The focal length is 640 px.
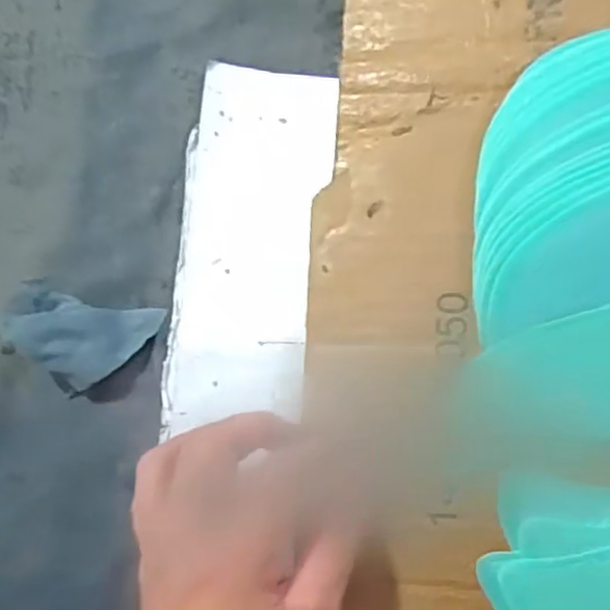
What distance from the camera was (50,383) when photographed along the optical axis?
35.8cm

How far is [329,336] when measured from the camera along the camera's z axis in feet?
1.007

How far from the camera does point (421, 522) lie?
282mm

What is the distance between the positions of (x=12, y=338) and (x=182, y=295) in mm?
82

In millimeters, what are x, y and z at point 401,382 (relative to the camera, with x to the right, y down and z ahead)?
(46, 37, 296)

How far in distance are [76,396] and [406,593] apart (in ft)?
0.660

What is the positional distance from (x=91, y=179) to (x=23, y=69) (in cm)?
7.8

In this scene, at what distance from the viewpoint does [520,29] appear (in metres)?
0.325

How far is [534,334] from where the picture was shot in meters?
0.284

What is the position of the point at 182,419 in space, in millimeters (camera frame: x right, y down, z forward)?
(-61, 61, 337)

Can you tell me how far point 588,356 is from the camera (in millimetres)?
277

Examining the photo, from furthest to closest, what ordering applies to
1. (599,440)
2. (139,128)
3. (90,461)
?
(139,128), (90,461), (599,440)

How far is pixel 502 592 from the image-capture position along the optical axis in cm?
26.1

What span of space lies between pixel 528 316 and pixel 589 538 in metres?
0.103

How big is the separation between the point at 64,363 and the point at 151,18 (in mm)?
191

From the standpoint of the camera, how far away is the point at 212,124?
36.8 centimetres

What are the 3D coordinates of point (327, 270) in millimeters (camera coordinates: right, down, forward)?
(13, -14, 318)

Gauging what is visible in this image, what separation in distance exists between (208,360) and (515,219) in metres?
0.166

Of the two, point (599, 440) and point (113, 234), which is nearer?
point (599, 440)

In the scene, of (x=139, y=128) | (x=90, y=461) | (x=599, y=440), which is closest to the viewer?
(x=599, y=440)

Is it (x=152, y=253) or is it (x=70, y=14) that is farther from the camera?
(x=70, y=14)

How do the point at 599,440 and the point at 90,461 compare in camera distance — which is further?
the point at 90,461

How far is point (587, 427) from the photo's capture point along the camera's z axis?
27.1cm
